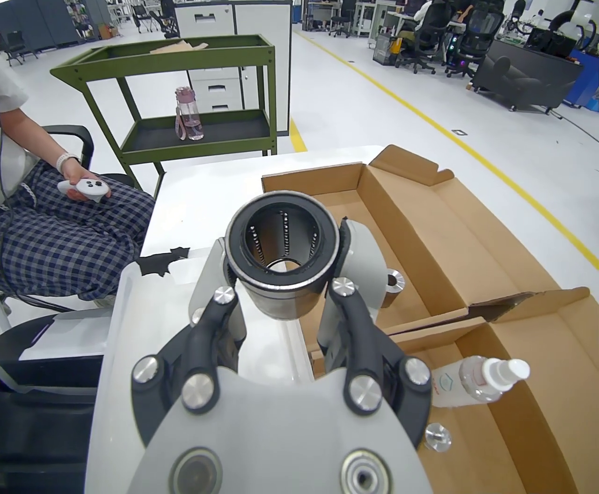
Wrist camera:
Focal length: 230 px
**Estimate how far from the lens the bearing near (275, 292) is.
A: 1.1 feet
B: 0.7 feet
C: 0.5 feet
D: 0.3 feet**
D

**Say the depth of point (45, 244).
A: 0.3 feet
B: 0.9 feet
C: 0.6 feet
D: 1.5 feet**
D

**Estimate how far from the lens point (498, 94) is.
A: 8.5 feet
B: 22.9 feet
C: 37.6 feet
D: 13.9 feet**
A

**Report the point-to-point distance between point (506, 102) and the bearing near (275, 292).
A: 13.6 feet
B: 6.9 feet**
A

